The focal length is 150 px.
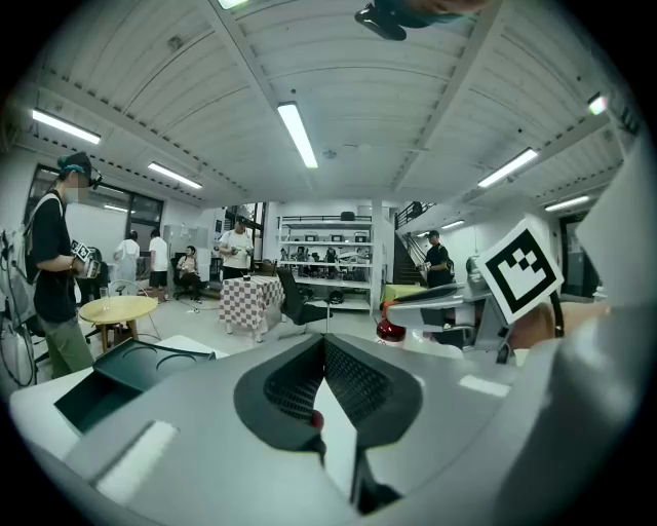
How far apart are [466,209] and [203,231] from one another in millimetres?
8086

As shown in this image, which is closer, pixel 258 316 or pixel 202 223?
pixel 258 316

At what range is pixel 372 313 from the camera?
10.193 ft

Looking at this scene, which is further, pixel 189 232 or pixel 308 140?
pixel 189 232

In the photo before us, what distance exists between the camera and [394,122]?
5.049 feet

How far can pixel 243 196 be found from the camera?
3.817 metres

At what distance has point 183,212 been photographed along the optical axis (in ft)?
11.112

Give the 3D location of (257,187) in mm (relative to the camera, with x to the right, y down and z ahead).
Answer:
(-1752, -1887, 3630)

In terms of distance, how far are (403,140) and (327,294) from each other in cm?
331.3

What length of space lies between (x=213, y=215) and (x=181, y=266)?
233.7cm

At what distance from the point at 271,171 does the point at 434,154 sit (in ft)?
10.171

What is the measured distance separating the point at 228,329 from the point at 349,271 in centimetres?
297.1

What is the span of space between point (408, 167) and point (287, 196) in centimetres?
291.5

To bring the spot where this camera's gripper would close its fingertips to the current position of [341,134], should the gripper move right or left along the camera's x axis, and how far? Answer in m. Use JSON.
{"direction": "right", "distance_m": 0.233}

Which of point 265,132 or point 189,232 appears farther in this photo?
point 189,232

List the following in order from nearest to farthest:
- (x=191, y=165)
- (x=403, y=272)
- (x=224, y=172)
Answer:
(x=191, y=165) → (x=224, y=172) → (x=403, y=272)

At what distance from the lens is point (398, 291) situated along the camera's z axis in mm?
2313

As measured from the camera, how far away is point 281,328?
7.332 ft

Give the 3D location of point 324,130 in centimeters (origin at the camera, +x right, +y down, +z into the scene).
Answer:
(0.3, -183.9, 183.3)

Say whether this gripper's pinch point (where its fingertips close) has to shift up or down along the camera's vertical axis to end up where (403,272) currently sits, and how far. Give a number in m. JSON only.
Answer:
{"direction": "down", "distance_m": 0.450}

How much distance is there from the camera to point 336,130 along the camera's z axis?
182.2 cm

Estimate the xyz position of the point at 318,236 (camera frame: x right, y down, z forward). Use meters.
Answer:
(-0.136, -0.525, 3.453)

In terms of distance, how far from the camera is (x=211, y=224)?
14.737 feet

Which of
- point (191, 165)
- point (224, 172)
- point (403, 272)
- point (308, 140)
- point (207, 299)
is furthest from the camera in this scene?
point (403, 272)

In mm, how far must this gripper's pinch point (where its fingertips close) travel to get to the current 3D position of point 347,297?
3811

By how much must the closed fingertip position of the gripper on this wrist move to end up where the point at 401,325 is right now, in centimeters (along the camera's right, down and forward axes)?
(8.6, 2.6, 6.1)

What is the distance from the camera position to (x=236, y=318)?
1.816 meters
